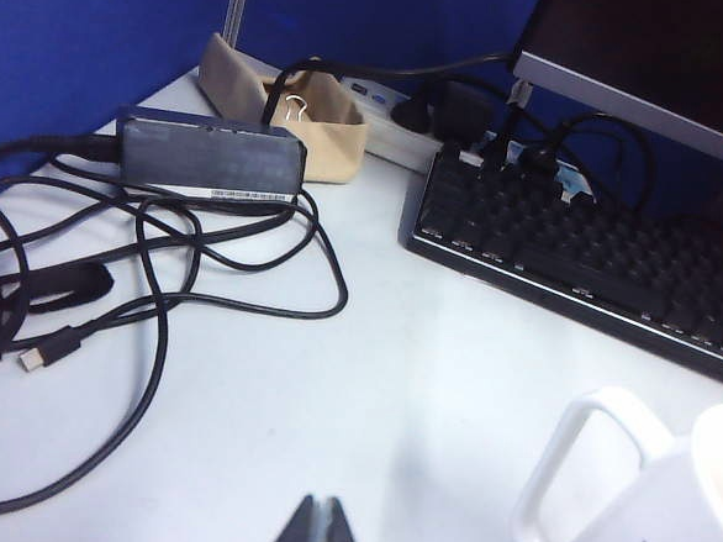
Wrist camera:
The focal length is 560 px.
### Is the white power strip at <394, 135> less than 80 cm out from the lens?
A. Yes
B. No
A.

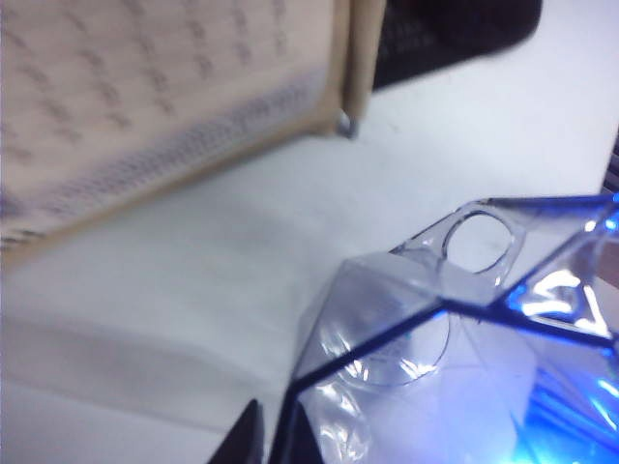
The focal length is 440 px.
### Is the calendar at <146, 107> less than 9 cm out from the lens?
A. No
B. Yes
A.

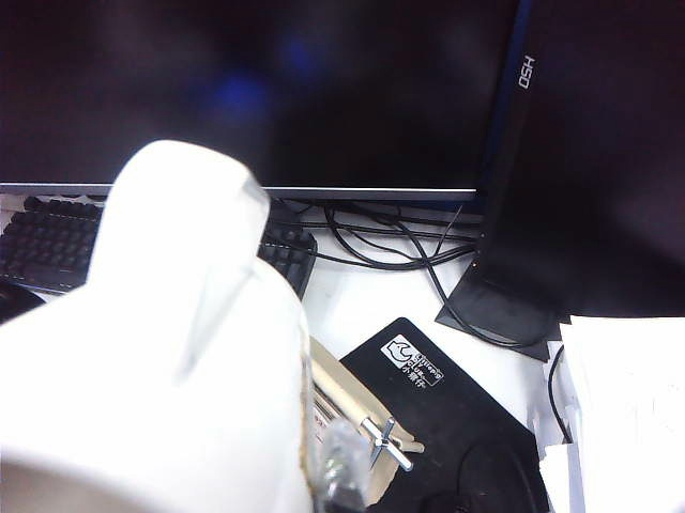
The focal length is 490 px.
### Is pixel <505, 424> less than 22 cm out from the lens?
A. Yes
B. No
B.

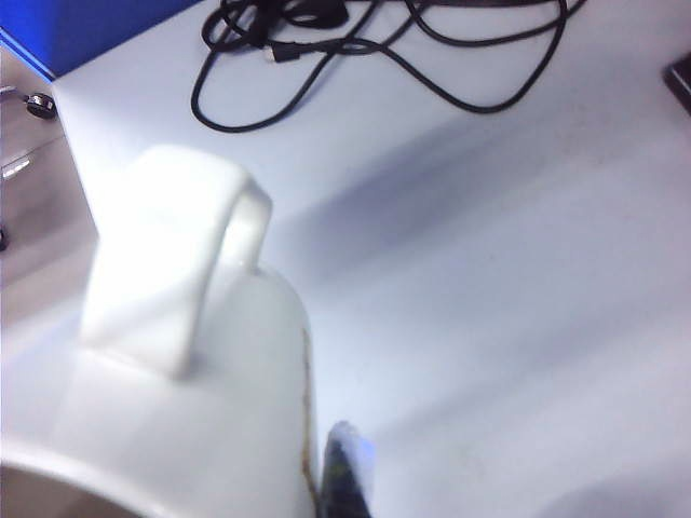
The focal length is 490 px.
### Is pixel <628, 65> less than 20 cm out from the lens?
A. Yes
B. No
B.

